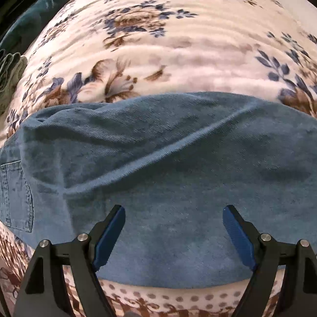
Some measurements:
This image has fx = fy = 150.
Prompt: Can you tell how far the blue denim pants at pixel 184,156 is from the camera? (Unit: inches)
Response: 5.6 in

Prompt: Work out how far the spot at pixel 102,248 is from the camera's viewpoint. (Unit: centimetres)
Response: 6.7 cm

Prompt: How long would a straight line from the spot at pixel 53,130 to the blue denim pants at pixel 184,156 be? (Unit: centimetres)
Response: 17.3 cm

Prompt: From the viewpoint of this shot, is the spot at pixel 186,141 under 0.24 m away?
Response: Yes

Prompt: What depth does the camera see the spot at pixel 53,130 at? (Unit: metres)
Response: 0.159 m

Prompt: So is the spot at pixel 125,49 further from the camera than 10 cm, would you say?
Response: Yes

